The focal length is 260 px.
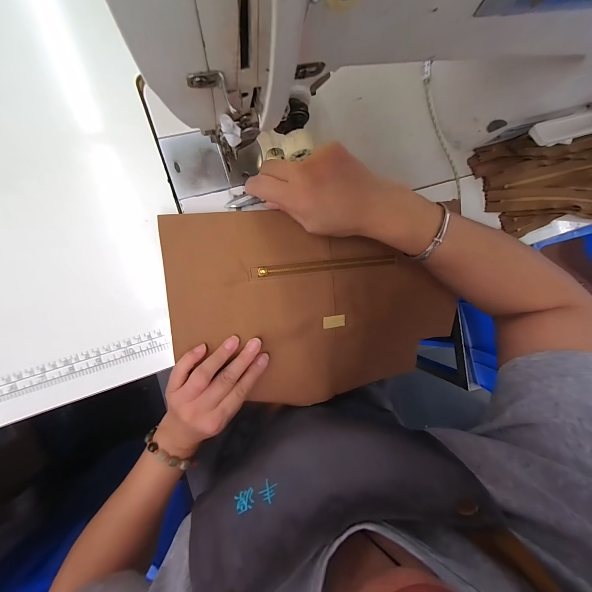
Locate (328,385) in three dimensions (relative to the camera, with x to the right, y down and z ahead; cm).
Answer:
(4.0, 11.1, 31.8)

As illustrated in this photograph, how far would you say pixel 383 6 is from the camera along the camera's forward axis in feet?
0.38

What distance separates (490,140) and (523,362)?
0.864ft

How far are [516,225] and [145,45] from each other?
0.42 metres

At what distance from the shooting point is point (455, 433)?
266 millimetres

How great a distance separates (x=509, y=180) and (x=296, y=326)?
325 millimetres

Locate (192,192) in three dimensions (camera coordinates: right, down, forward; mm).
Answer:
(-111, -111, 274)

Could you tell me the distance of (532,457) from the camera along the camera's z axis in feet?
0.66

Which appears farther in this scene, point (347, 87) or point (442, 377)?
point (442, 377)

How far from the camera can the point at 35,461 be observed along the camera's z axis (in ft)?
2.11

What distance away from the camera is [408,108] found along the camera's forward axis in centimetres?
31.3

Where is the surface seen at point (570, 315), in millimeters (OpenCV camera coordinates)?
(259, 19, 241)

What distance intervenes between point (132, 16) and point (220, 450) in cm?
43.8

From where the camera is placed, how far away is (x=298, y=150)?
16.4 cm

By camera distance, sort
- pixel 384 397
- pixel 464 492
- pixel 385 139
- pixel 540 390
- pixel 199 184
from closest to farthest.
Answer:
pixel 464 492 < pixel 540 390 < pixel 199 184 < pixel 385 139 < pixel 384 397

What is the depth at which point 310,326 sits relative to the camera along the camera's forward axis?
0.30 meters

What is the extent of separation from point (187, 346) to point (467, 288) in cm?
31.4

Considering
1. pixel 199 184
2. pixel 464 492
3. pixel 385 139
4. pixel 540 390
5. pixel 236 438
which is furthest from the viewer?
pixel 236 438

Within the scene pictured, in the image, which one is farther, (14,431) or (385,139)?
(14,431)

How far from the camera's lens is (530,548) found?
6.33 inches

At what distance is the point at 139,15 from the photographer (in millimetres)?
96

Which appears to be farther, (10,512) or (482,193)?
(10,512)

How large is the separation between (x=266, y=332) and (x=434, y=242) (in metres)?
0.20
